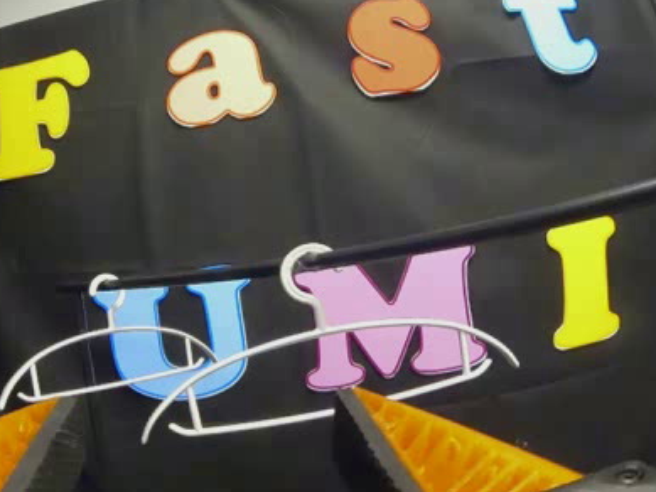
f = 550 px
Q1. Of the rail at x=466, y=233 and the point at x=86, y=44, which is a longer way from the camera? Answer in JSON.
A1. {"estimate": "point at x=86, y=44"}

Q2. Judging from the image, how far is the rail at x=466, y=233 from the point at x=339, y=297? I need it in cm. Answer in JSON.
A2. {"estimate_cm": 62.6}

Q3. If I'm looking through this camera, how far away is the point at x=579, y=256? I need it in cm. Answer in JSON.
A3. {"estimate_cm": 103.6}

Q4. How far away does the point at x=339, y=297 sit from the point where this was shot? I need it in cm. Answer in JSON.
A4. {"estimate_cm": 103.1}

